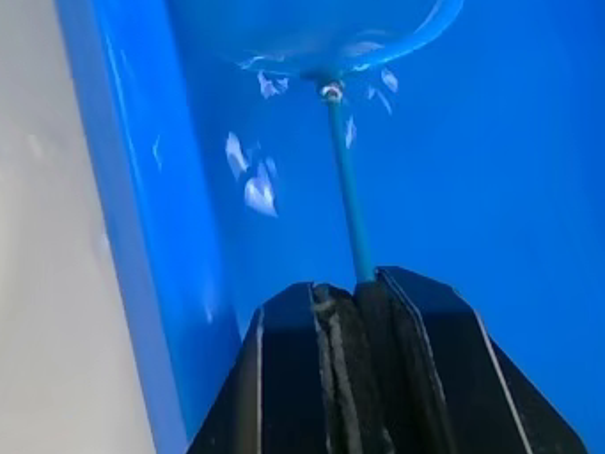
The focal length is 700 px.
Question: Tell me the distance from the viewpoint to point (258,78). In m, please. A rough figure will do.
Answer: 0.16 m

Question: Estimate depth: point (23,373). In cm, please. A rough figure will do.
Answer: 14 cm

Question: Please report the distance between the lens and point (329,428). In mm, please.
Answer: 59 mm

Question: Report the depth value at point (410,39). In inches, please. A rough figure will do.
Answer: 6 in

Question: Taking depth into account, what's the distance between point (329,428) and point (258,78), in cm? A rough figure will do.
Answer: 11 cm

